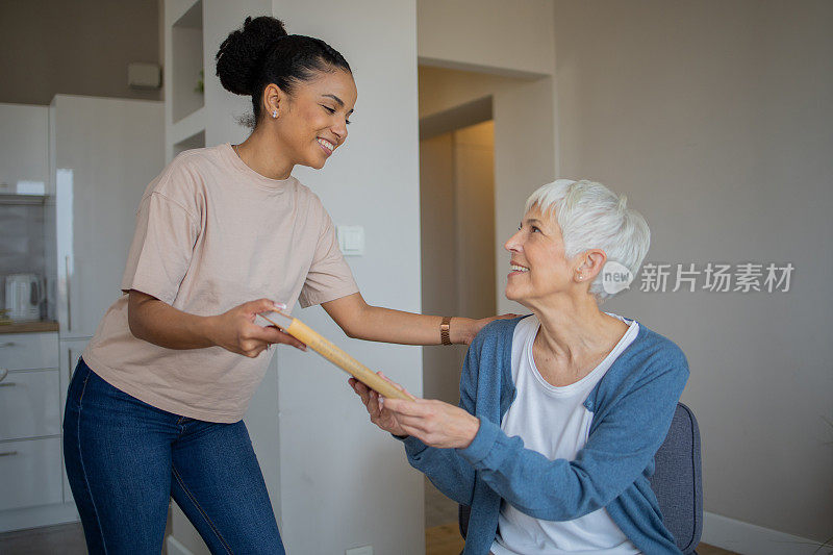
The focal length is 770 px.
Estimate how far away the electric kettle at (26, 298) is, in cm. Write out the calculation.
Edges: (24, 274), (24, 321)
Real size ≈ 28.3 cm
Size in the image = 321 − 274 = 47 px
Depth = focal length × real size ÷ size in the image = 770 × 28.3 ÷ 47 = 463.6 cm
